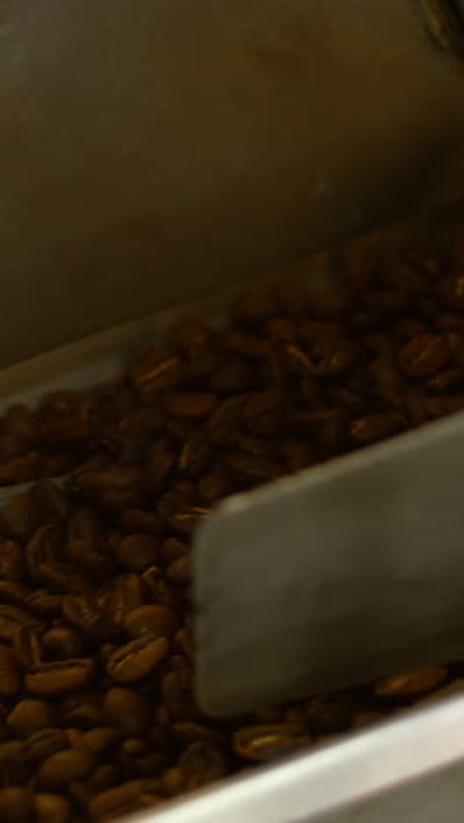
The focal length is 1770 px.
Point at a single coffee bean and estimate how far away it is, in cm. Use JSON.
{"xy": [269, 741], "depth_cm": 26.7}
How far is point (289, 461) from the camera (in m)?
0.325
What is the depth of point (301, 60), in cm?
34.0
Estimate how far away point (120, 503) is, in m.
0.331
